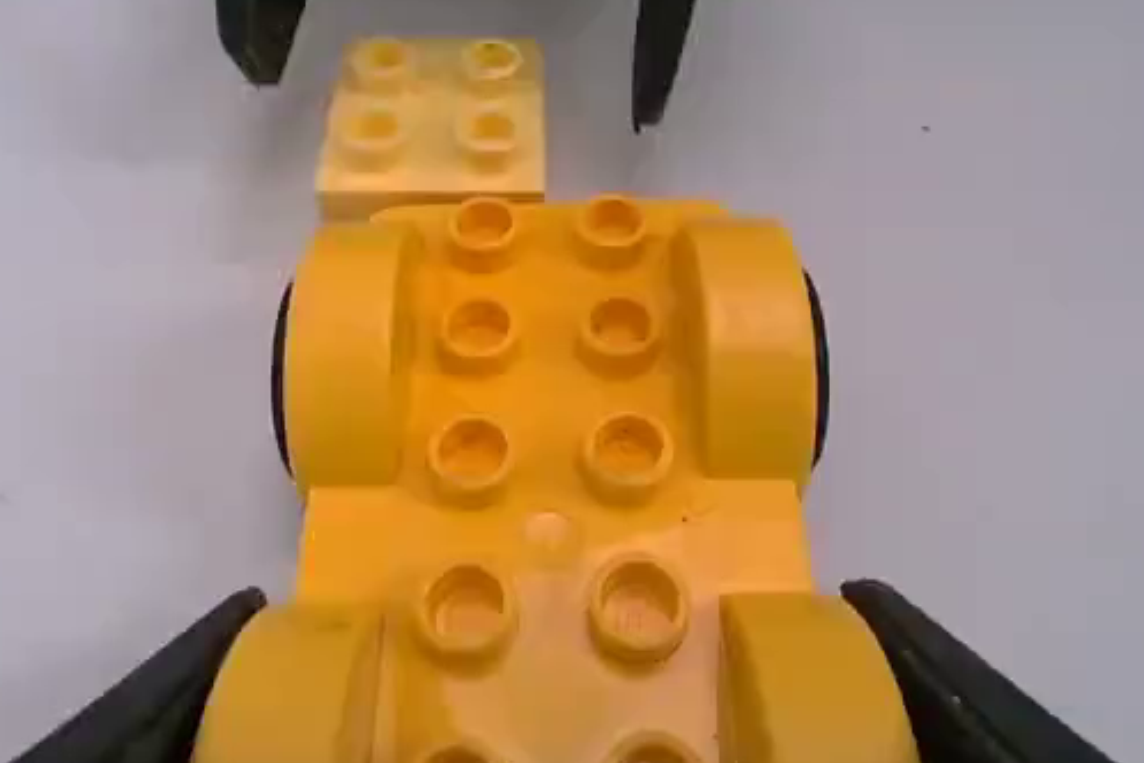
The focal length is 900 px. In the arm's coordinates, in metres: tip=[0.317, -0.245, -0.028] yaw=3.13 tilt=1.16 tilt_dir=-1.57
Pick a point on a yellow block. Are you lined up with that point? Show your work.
Yellow block: at (435, 118)
Spot straight below the gripper: (559, 635)
Error right in the image ≈ -0.018 m
Error up in the image ≈ 0.071 m
Image right, in the arm's axes = (cos(yaw), sin(yaw)) = (cos(3.13), sin(3.13)) = (-1.000, 0.012)
Image up, in the arm's axes = (-sin(yaw), cos(yaw)) = (-0.012, -1.000)
Move = error right × image right + error up × image up = -0.018 × (-1.000, 0.012) + 0.071 × (-0.012, -1.000) = (0.017, -0.071) m
New position = tip + move = (0.317, -0.245) + (0.017, -0.071) = (0.334, -0.316) m
Distance to move = √(0.017² + (-0.071)²) = 0.073 m
Lined up (within 0.02 m)? 0.073 ≥ 0.02, so no
